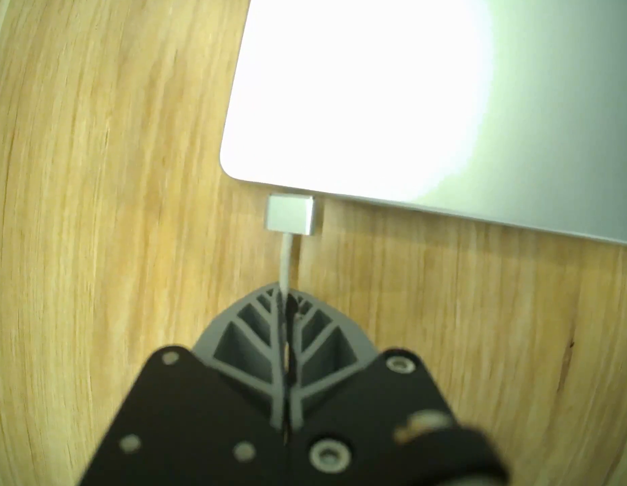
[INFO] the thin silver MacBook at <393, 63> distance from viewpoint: 108 mm
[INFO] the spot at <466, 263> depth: 126 mm
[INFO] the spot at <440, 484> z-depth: 48 mm
